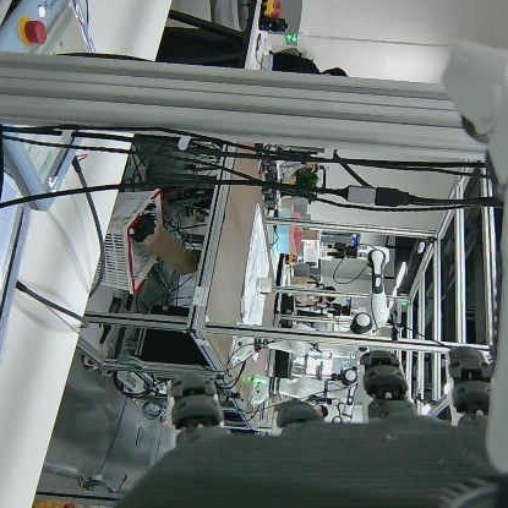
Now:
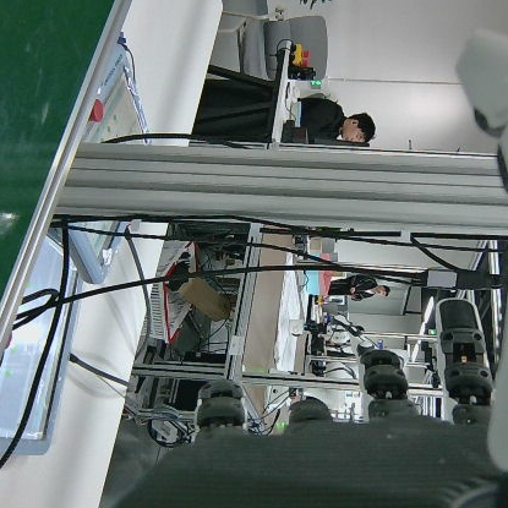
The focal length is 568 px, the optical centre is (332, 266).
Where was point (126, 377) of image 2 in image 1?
[80, 313]
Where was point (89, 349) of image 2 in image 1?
[40, 281]
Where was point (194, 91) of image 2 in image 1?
[154, 30]
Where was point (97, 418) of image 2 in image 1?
[48, 349]
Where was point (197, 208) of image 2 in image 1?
[126, 119]
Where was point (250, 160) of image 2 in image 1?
[180, 75]
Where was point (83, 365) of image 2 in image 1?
[33, 295]
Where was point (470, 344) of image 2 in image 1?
moved
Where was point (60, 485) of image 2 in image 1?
[9, 410]
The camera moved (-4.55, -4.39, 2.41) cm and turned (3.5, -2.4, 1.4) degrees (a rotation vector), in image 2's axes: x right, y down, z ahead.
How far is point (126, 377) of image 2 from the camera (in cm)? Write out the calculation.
In image 1: (80, 313)
Lens distortion: small
With the camera's turn undone = (80, 313) rotated by (-3.5, 2.4, -1.4) degrees = (108, 353)
Shift in y = 353 - 377 = -24 px
Pixels from centre = 353 - 266 = 87 px
Depth = (focal length × move down - pixels from centre × move ahead) / shift = (568 × (-4.39) - 87 × 2.41) / (-24) = (-2493.52 - 209.67) / (-24) = -2703.19 / (-24) = 112.6 cm
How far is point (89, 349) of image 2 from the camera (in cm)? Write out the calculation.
In image 1: (40, 281)
Lens distortion: small
With the camera's turn undone = (40, 281) rotated by (-3.5, 2.4, -1.4) degrees = (69, 322)
Shift in y = 322 - 349 = -27 px
Pixels from centre = 322 - 266 = 56 px
Depth = (focal length × move down - pixels from centre × move ahead) / shift = (568 × (-4.39) - 56 × 2.41) / (-27) = (-2493.52 - 134.96) / (-27) = -2628.48 / (-27) = 97.4 cm
